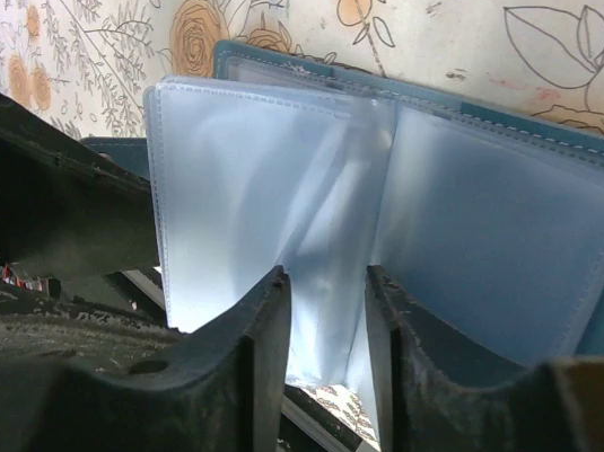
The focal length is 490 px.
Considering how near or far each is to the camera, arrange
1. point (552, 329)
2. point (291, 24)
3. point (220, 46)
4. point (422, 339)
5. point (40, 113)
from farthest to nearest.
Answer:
point (40, 113)
point (220, 46)
point (291, 24)
point (552, 329)
point (422, 339)

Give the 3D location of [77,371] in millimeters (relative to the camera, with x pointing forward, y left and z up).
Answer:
(38, 17, -11)

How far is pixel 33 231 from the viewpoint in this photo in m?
0.157

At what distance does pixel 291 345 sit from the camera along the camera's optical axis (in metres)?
0.157

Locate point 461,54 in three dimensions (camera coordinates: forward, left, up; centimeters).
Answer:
(11.9, -4.0, 4.3)

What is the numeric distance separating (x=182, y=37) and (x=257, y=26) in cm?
4.7

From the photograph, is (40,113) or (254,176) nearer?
(254,176)

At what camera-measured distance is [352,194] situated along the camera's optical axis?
0.132m

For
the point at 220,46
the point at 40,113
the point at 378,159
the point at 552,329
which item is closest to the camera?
the point at 552,329

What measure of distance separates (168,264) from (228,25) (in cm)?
9.0

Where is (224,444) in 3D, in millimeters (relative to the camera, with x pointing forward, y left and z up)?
(69, 11, -31)

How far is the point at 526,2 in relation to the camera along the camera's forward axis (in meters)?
0.106

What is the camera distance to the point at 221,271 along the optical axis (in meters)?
0.151

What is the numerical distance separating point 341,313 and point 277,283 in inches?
1.10

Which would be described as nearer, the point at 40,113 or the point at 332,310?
the point at 332,310

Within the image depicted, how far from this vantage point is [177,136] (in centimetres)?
13.4

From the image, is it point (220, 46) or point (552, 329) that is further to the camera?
point (220, 46)

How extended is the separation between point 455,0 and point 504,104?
0.095 ft

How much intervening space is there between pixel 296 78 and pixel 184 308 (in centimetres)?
8.2

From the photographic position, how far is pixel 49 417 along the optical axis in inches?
1.35

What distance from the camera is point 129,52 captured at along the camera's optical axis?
0.760 ft

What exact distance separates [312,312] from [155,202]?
0.057 meters

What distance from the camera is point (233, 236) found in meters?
0.145
